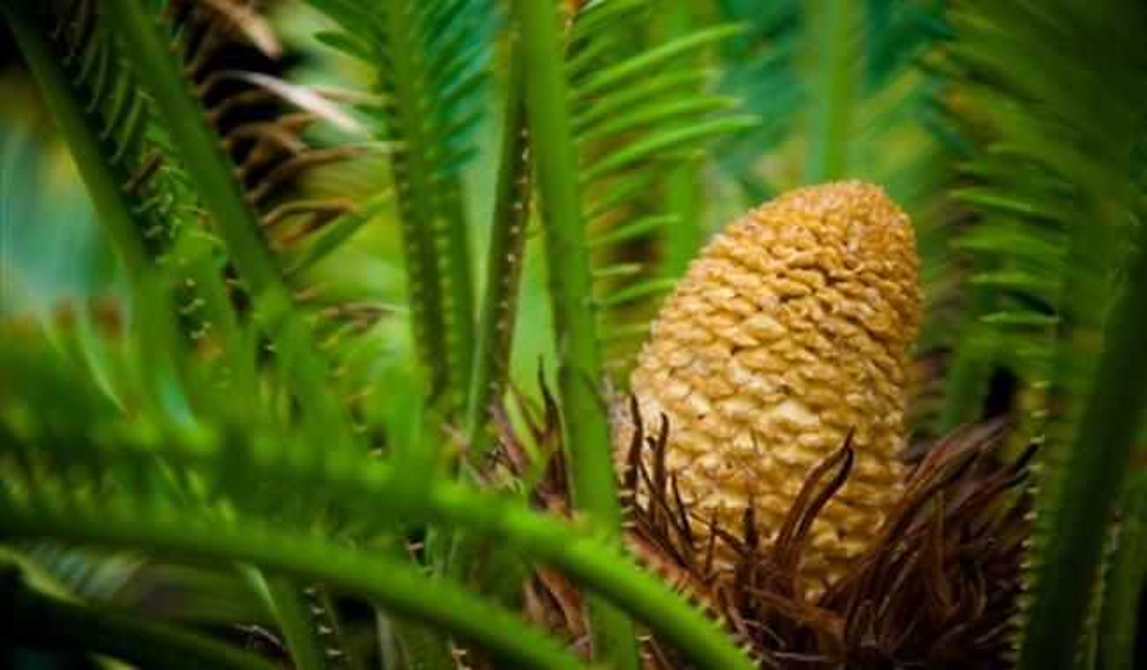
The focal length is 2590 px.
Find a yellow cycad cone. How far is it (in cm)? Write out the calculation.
Position in the image: (787, 365)
Endpoints: (727, 566), (826, 186)
Size in the image = √((826 − 727)² + (566 − 186)²) = 393 px
Real size ≈ 26.0 cm
Distance = focal length × real size ÷ size in the image = 2590 × 26.0 ÷ 393 = 171.3 cm
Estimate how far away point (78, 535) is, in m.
1.270
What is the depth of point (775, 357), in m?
1.706
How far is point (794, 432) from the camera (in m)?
1.698
